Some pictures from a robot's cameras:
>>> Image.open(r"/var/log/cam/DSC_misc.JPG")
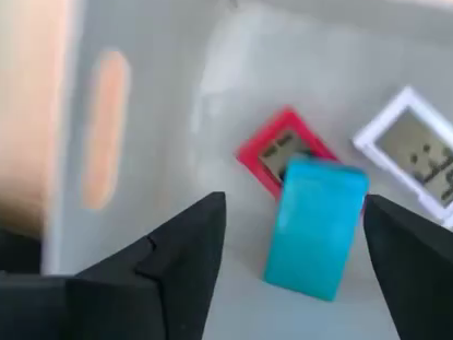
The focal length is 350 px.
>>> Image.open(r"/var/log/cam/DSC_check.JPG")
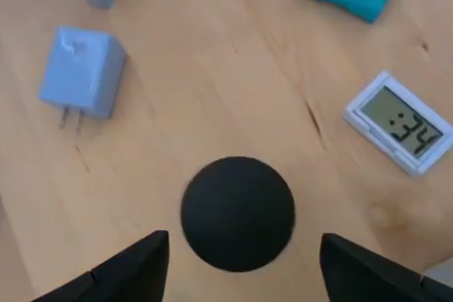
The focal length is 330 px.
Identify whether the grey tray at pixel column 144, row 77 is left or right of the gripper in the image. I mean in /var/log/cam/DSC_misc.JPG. left
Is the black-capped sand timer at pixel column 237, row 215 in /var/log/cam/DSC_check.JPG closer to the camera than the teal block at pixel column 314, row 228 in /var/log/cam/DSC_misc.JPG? Yes
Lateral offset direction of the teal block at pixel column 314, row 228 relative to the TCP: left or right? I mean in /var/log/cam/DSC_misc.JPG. right
